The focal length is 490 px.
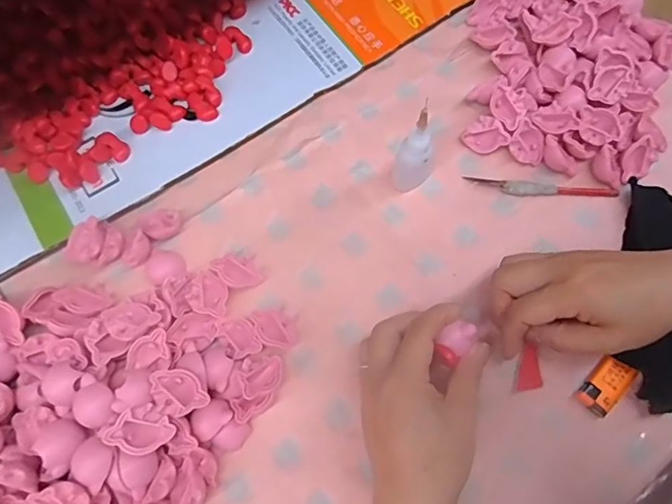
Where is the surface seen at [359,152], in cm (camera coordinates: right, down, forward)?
(2.0, -8.2, 40.6)

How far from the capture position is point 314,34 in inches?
17.07

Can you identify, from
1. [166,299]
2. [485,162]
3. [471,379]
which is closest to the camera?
[471,379]

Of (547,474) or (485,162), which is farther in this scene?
(485,162)

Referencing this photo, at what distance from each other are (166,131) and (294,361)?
21.4cm

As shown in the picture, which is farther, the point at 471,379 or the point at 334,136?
the point at 334,136

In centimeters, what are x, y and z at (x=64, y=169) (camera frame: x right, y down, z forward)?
(-20.7, -6.3, 39.1)

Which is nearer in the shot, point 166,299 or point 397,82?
point 166,299

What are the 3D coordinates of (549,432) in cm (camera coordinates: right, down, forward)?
(14.6, 12.3, 32.7)

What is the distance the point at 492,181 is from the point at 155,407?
292 millimetres

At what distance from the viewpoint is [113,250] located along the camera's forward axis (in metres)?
0.38

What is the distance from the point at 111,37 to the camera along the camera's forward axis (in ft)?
1.37

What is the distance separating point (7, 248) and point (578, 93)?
0.45m

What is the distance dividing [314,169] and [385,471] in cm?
23.3

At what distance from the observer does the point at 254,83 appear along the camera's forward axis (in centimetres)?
42.6

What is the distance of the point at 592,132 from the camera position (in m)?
0.37

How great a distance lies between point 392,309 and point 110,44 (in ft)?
1.03

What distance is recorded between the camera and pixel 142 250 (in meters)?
0.37

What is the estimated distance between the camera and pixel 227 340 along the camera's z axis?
0.35 metres

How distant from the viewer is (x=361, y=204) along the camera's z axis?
0.39 metres

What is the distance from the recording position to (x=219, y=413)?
0.33 metres

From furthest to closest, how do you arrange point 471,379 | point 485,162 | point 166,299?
point 485,162, point 166,299, point 471,379

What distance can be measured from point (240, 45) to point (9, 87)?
0.18 metres
